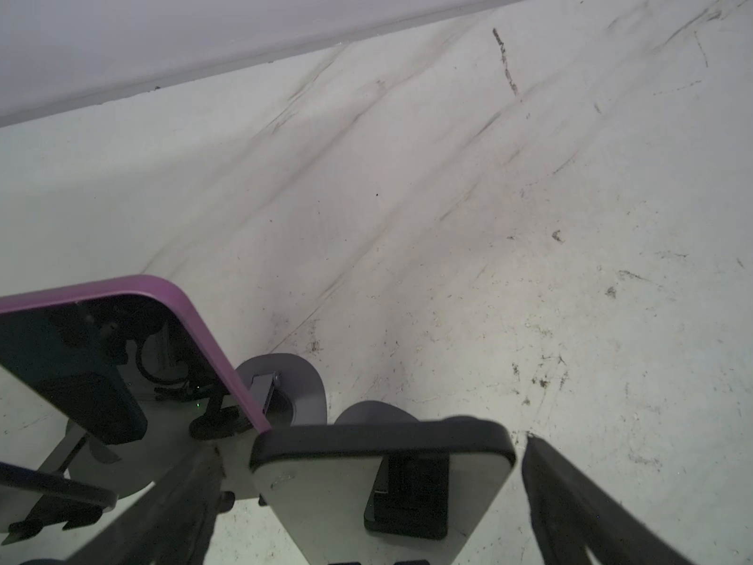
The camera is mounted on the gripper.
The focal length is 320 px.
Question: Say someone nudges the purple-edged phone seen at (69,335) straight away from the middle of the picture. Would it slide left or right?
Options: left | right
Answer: left

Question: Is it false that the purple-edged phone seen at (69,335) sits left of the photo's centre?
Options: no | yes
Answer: no

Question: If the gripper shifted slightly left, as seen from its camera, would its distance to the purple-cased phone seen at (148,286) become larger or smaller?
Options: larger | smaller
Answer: smaller

